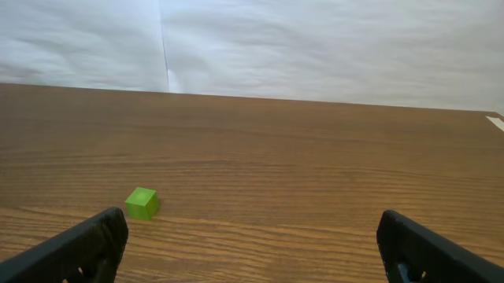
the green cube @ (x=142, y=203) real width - 0.037 m
